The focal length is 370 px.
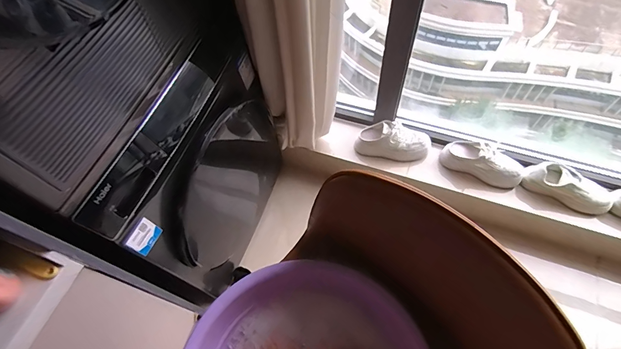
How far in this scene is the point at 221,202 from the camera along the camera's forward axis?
4.015ft

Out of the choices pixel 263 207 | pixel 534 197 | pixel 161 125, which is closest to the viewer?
pixel 161 125

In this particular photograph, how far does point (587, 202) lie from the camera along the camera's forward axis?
1189 millimetres

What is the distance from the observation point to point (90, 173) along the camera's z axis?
2.039ft

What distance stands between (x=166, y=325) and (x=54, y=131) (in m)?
0.458

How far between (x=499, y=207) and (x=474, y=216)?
3.76 inches

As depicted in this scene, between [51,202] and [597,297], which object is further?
[597,297]

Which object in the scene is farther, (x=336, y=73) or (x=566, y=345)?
(x=336, y=73)

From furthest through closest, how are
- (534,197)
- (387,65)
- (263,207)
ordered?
1. (263,207)
2. (534,197)
3. (387,65)

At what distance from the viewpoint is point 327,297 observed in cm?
53.4

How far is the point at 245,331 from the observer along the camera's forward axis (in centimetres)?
54.2

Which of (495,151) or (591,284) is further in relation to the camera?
(591,284)

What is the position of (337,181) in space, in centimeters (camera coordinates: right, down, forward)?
(3.1, 0.8, 42.3)

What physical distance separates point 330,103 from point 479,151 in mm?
533

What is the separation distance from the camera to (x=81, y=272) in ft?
2.173

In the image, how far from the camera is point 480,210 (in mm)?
1408

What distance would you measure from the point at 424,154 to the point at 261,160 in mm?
614

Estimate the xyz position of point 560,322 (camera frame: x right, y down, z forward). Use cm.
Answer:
(22.0, 13.0, 32.2)

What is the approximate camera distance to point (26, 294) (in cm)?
59.0

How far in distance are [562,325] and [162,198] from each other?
0.743m

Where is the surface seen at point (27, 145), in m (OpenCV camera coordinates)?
(-0.392, -0.041, 0.507)

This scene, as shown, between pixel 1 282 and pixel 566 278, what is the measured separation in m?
1.687

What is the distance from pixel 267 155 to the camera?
142.6cm
